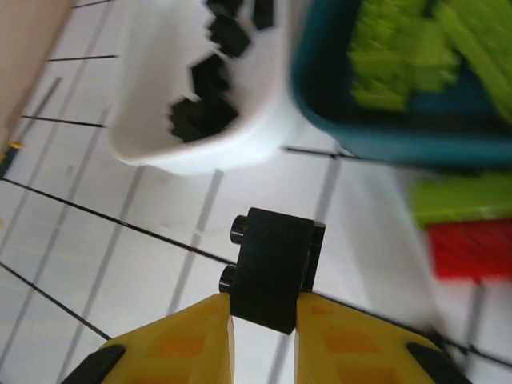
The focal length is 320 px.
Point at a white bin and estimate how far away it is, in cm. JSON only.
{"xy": [160, 144], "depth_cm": 29.9}
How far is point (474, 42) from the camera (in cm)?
17.3
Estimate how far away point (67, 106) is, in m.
0.434
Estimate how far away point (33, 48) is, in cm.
53.9
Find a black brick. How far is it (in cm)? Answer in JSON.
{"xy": [276, 268], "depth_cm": 9.1}
